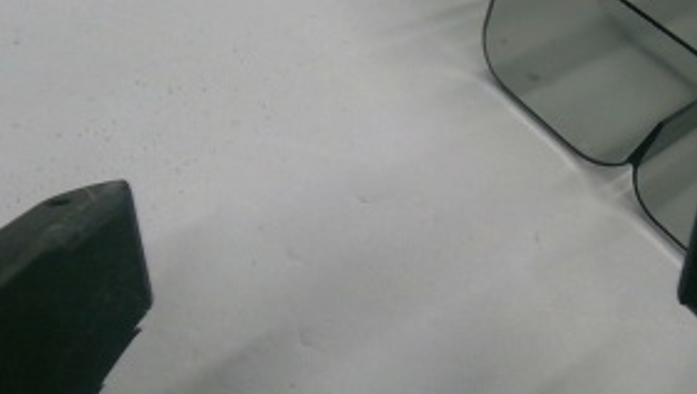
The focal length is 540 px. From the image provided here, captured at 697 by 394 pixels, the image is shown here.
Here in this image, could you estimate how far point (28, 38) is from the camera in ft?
0.53

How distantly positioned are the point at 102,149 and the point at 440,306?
93mm

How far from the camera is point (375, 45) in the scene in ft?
0.57

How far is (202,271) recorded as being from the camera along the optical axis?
0.403ft

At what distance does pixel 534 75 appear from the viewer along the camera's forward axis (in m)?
0.16

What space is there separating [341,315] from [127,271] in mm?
56

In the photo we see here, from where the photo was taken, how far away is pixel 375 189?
141mm

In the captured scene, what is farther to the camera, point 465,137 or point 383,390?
point 465,137

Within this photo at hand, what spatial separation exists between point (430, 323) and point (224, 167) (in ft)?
0.21

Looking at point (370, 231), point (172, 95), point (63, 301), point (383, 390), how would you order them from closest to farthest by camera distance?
point (63, 301) → point (383, 390) → point (370, 231) → point (172, 95)

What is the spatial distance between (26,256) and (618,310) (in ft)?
0.40

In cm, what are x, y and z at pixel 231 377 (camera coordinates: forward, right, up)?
(10.9, -2.4, -3.7)

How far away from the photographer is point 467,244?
0.13 metres

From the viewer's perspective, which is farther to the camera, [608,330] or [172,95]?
[172,95]

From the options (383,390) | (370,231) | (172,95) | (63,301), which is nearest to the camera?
(63,301)

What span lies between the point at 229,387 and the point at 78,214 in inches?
2.17

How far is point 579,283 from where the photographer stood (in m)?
0.13

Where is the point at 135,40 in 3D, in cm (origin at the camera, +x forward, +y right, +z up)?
(16.6, -6.2, 4.6)

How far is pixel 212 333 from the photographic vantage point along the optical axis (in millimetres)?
114

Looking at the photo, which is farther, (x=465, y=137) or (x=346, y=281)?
(x=465, y=137)

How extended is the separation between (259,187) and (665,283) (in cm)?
10.7

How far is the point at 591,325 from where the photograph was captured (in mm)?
122

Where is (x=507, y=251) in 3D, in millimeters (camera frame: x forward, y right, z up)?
(133, 40, -14)
